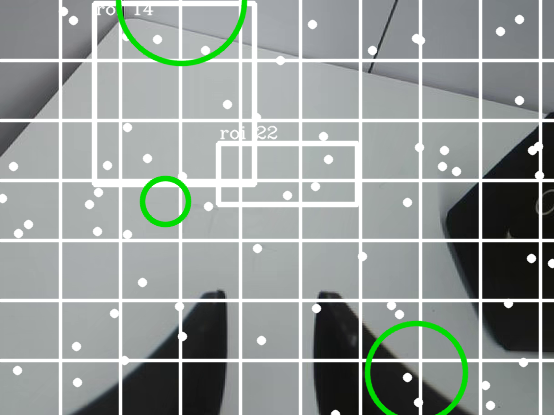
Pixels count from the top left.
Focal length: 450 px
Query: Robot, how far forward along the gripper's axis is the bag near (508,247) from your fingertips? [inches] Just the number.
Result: 9.4
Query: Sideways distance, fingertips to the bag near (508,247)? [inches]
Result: right by 7.9
